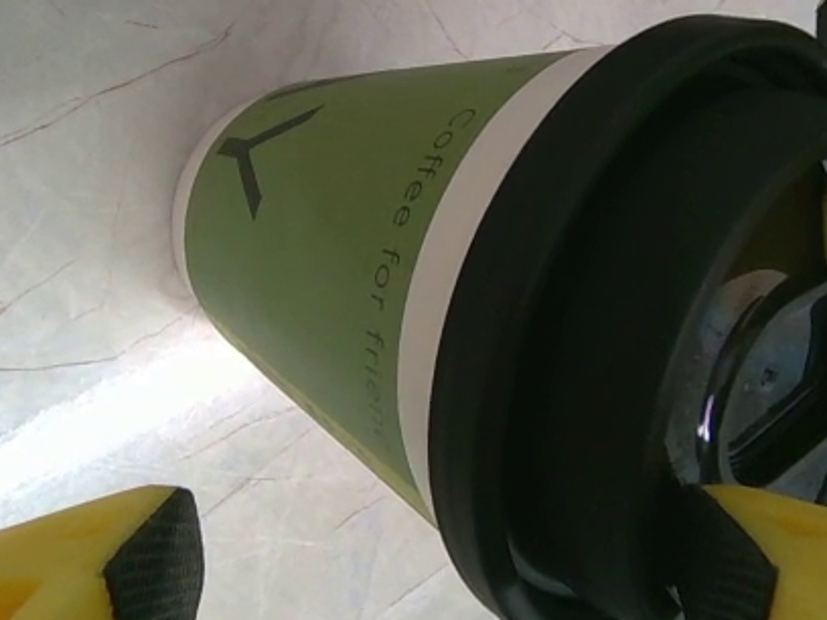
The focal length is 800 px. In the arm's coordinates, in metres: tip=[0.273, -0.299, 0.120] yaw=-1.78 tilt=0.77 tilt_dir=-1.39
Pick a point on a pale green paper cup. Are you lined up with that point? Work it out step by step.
Pale green paper cup: pixel (341, 264)
Where the gripper would land, going straight down: (437, 526)
Error right in the image ≈ 0.003 m
Error up in the image ≈ 0.027 m
Image right, in the arm's axes = (cos(yaw), sin(yaw)) = (cos(-1.78), sin(-1.78)) = (-0.208, -0.978)
Image up, in the arm's axes = (-sin(yaw), cos(yaw)) = (0.978, -0.208)
Move = error right × image right + error up × image up = 0.003 × (-0.208, -0.978) + 0.027 × (0.978, -0.208) = (0.026, -0.009) m
Goal = tip + move = (0.273, -0.299) + (0.026, -0.009) = (0.299, -0.308) m
Distance to move = √(0.026² + (-0.009)²) = 0.028 m
Lined up (within 0.02 m)? 0.028 ≥ 0.02, so no
